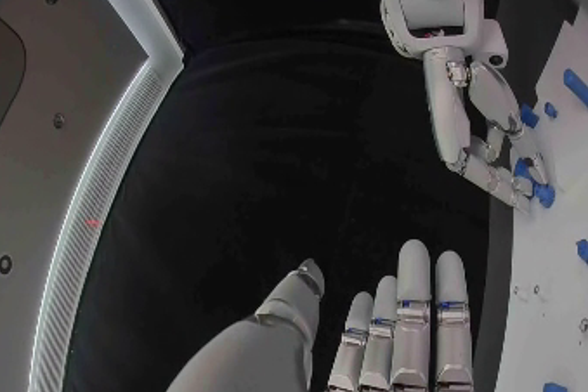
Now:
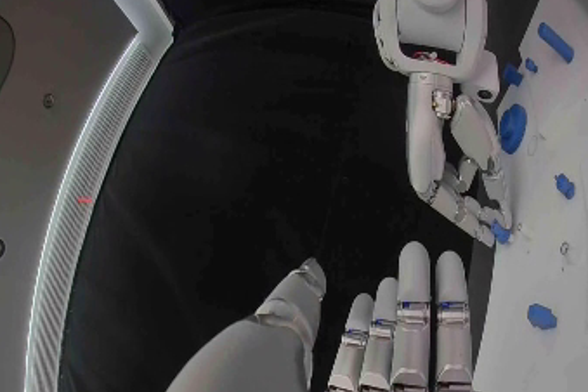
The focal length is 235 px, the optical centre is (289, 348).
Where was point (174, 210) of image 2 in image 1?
[181, 239]
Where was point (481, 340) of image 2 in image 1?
out of view
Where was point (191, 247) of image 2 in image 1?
[197, 278]
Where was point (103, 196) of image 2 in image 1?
[111, 217]
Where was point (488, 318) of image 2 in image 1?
[500, 376]
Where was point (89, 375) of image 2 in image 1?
out of view
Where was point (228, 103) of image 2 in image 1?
[237, 131]
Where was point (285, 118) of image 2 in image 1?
[293, 150]
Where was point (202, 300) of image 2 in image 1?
[206, 334]
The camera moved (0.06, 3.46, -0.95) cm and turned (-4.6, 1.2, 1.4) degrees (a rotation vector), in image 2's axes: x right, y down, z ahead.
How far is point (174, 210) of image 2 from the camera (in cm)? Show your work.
Same point in image 1: (181, 239)
Lens distortion: too large to triangulate
Depth by eye ≈ 78.4 cm
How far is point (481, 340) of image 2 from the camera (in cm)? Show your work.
Same point in image 1: out of view, so can't triangulate
Depth by eye ≈ 23.6 cm
